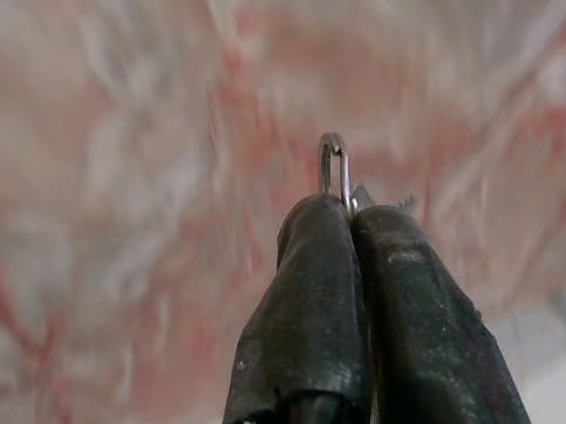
The scene depth at the point at (458, 156) is 39.5 cm.
The range from the camera to the point at (476, 175) is 42.6 cm.
The camera is separated from the point at (445, 74) by 32.2 cm.
Looking at the point at (451, 11) and the point at (36, 139), the camera sits closer to the point at (36, 139).
From where the picture was taken, the point at (565, 113) is about 42.2 cm away.
